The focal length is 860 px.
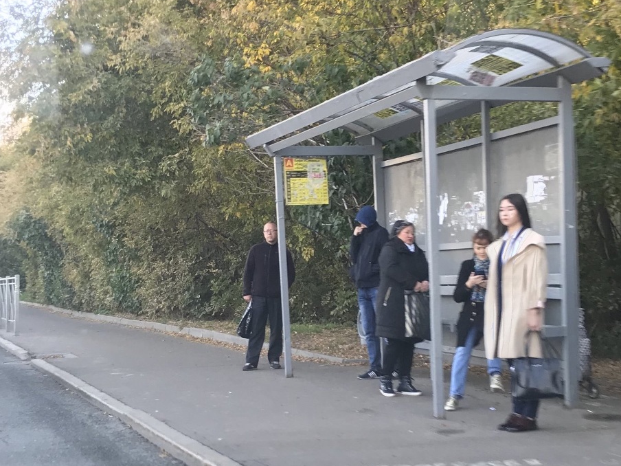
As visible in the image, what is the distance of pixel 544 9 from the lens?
28.1 ft

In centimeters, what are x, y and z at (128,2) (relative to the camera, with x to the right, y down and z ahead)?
(-354, -450, 1685)

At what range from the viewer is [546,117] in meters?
9.26

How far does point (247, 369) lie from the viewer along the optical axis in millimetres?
10649

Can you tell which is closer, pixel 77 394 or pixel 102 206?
pixel 77 394

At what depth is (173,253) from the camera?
20.2 m

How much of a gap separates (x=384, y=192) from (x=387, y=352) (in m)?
2.88

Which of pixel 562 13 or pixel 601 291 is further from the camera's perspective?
pixel 601 291

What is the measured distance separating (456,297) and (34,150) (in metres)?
14.6

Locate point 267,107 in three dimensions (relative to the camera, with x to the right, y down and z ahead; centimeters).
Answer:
(-61, -178, 1222)

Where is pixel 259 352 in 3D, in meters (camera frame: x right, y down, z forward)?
(-0.63, 1.48, 10.64)

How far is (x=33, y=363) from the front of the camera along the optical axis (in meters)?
12.9

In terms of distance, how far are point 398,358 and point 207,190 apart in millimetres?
9206

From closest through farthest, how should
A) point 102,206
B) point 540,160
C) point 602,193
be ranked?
point 540,160 → point 602,193 → point 102,206

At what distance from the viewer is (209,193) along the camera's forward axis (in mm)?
17044

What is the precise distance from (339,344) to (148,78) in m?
6.77

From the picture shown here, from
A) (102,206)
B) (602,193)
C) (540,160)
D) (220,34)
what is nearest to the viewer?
(540,160)

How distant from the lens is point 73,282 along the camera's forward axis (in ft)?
95.8

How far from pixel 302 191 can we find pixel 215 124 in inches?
118

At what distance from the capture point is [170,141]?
17.4m

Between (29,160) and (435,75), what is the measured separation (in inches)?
699

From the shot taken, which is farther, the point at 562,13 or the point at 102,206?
the point at 102,206

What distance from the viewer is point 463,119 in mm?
10794
